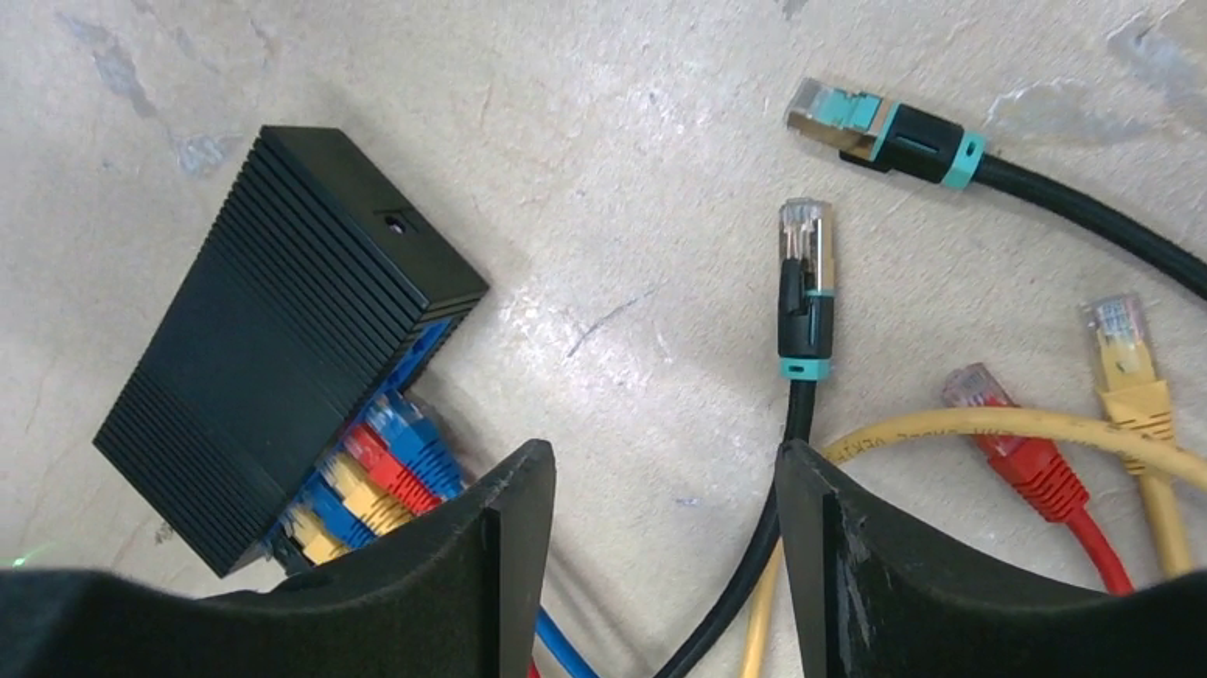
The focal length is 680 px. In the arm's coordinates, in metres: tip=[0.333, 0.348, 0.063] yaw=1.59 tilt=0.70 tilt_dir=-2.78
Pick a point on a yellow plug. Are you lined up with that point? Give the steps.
Yellow plug: at (369, 501)
Spot straight below the gripper: (712, 446)
Gap right in the image ≈ -0.106 m
Gap up in the image ≈ -0.022 m
Image right, in the arm's axes = (cos(yaw), sin(yaw)) = (cos(1.59), sin(1.59)) = (-0.019, 1.000)
Image up, in the arm's axes = (-sin(yaw), cos(yaw)) = (-1.000, -0.019)
Move = gap right × image right + gap up × image up = -0.106 × (-0.019, 1.000) + (-0.022) × (-1.000, -0.019) = (0.024, -0.106) m
Goal = tip + move = (0.333, 0.348) + (0.024, -0.106) = (0.357, 0.242) m
Distance to move = √(0.024² + (-0.106)²) = 0.109 m
Lined up (within 0.02 m)? 0.109 ≥ 0.02, so no
